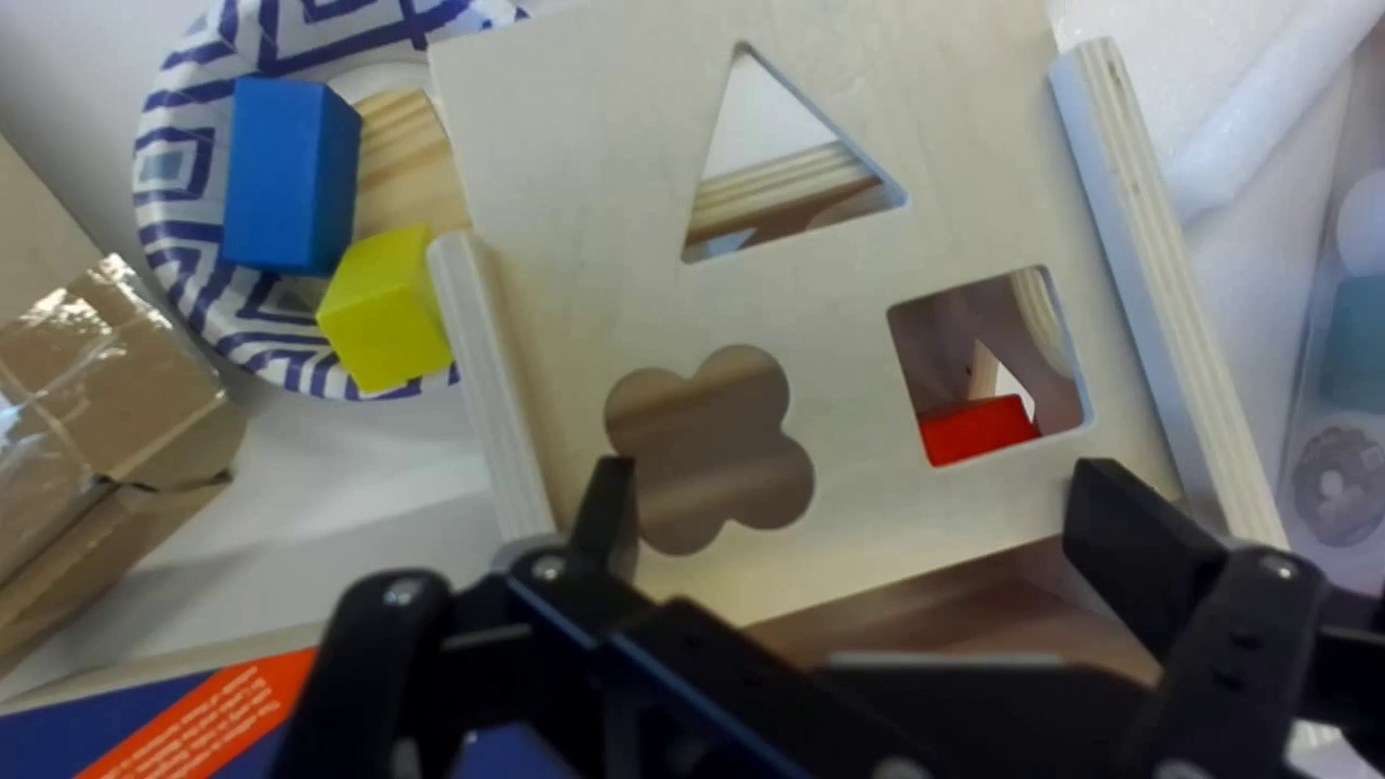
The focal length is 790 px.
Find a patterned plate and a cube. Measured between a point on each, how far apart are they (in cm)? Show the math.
Patterned plate: pixel (300, 39), depth ~ 27.4 cm
Cube: pixel (295, 126), depth ~ 25.4 cm
Offset in the image plane ~ 3.7 cm
Depth offset = 27.4 - 25.4 = 2.0 cm
Straight-line distance = sqrt(offset in the image plane**2 + depth offset**2) = sqrt(3.7**2 + 2.0**2) = 4.2 cm
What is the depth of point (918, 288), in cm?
16.4
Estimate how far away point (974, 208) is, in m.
0.17
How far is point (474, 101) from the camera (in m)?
0.16
